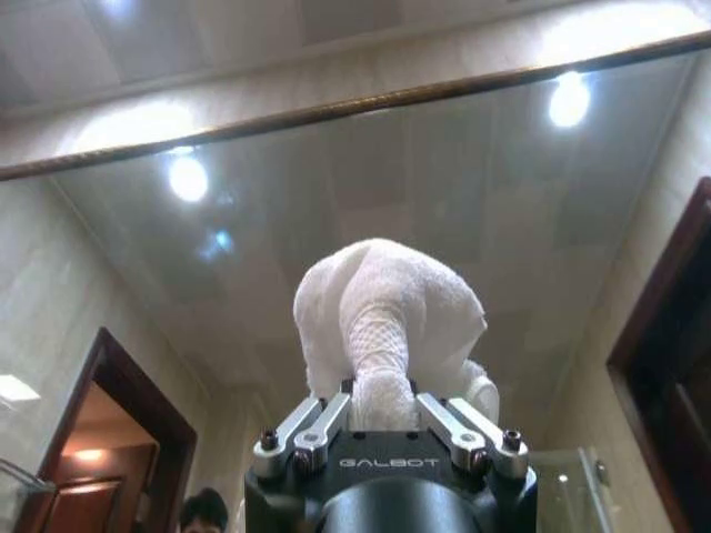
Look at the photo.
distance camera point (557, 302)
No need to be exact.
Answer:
6 ft
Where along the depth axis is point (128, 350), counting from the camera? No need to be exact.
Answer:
5 ft
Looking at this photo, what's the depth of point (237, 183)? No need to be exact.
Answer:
4 ft
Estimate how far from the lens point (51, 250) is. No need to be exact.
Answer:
4 ft
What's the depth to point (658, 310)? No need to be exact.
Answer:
4 ft
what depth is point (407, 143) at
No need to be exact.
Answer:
4 ft
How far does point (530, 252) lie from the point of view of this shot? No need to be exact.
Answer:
5 ft
